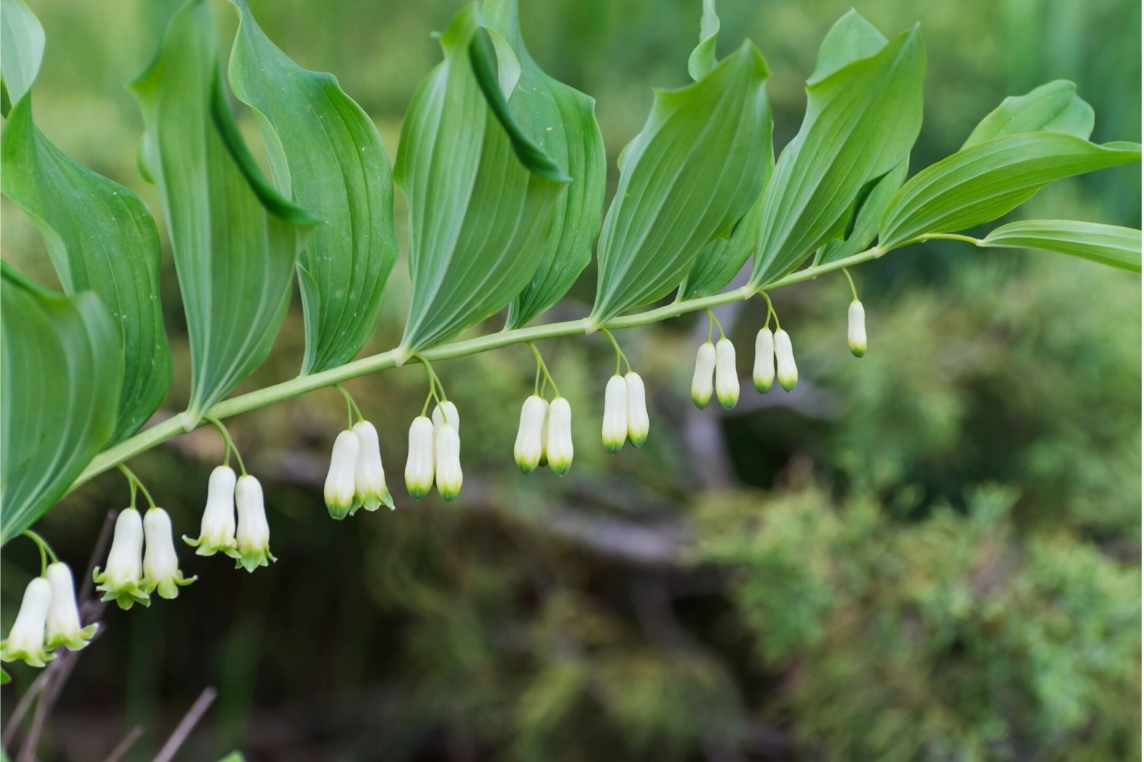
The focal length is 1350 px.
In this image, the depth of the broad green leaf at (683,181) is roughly 0.285 m.
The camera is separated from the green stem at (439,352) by 0.297 m.
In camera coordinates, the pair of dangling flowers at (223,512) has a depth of 0.279 m.
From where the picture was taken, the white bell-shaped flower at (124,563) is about 0.271 m away.
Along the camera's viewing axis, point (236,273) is 0.260 m out.
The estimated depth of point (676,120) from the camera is 0.274 m.
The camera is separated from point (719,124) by 0.273 m.
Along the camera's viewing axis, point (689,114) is 0.272 m out.
